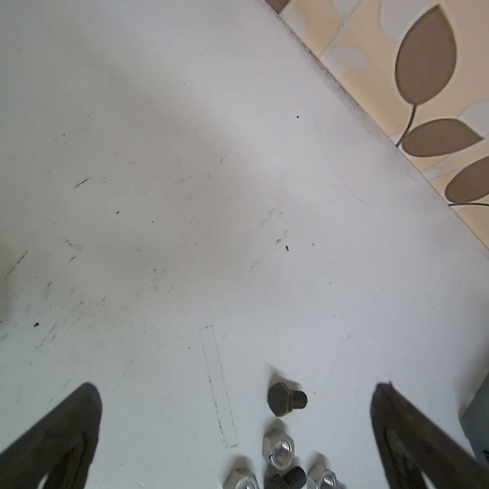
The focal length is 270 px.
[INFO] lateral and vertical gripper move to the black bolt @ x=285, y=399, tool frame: right 4 cm / down 12 cm
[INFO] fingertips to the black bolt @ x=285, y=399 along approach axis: 9 cm
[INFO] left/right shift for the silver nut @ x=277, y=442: right 3 cm
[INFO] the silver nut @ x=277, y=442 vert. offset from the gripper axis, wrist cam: down 15 cm
